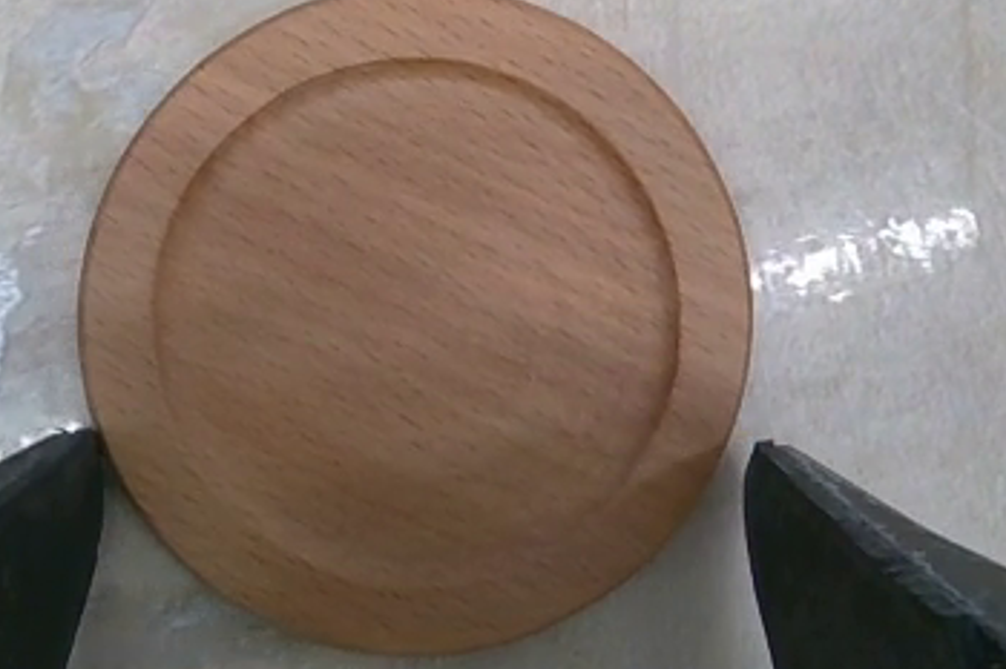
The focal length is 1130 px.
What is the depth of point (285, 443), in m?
0.146
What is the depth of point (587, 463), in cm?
14.8
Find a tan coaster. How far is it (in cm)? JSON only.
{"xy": [418, 314], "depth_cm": 14.6}
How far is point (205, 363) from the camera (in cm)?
14.5
